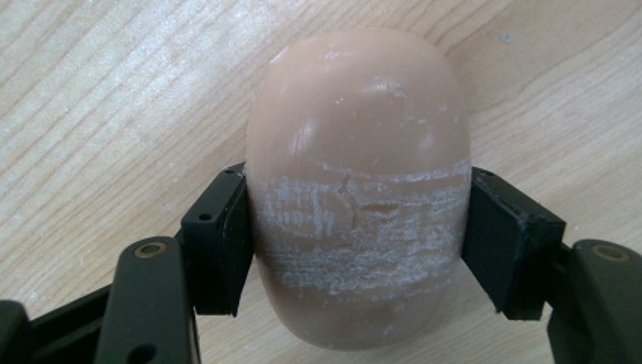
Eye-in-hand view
Input: How distant is pixel x=324, y=302 from the beige oval soap bar at x=358, y=182?
A) 0.019 meters
B) 0.011 meters
C) 0.030 meters
Output: C
Input: distance pixel x=385, y=135 and pixel x=302, y=117
Output: 0.017 meters
Input: What's the z-distance of the beige oval soap bar at x=358, y=182 from the camera?
A) 0.020 meters
B) 0.037 meters
C) 0.122 meters
D) 0.067 meters
Output: D
Input: Checking: how far is pixel x=324, y=302 from my camera right now?
A) 0.328 meters
B) 0.680 meters
C) 0.076 meters
D) 0.158 meters
Output: C
Input: What distance is pixel x=385, y=135 from the camera at?
A) 0.065 meters
B) 0.033 meters
C) 0.128 meters
Output: A
Input: Report the point-to-point distance between pixel x=517, y=134 and pixel x=217, y=156.
A) 0.131 meters
B) 0.184 meters
C) 0.093 meters
Output: C
Input: Can you tell how much farther the camera is from pixel x=517, y=134 than from pixel x=302, y=117?
A) 0.017 meters
B) 0.036 meters
C) 0.008 meters
D) 0.004 meters
Output: B
